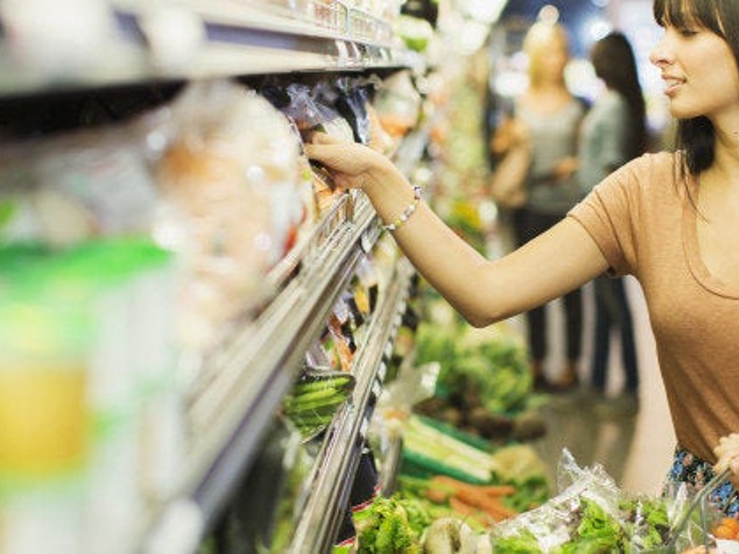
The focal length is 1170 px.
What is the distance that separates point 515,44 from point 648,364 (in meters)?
14.6

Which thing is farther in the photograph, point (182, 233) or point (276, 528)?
point (276, 528)

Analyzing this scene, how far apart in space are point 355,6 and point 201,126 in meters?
1.27

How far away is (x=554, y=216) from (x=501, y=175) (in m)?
0.54

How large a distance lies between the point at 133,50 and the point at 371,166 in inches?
54.2

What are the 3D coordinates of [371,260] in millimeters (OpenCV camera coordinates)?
(5, -46, 3235)

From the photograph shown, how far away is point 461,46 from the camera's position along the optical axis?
9189 millimetres

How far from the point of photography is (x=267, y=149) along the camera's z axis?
1.40 meters

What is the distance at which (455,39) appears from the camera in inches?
317

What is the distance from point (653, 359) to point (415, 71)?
3744 millimetres

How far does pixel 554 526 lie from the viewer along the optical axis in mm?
2234

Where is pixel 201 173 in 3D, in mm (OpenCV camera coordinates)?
(-172, -106, 1209)

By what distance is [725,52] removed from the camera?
217cm

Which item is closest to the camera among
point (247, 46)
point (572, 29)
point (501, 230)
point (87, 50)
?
point (87, 50)

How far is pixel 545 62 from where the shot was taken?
641cm

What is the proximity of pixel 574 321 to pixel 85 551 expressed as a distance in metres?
5.90

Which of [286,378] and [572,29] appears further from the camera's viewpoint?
[572,29]

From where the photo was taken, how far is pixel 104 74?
2.63 feet

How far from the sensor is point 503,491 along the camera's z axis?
12.6 ft

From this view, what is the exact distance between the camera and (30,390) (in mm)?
746

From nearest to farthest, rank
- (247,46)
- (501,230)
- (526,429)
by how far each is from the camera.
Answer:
(247,46) → (526,429) → (501,230)

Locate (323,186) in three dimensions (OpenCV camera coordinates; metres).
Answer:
(-0.08, -0.16, 2.02)

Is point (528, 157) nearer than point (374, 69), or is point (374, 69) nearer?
point (374, 69)
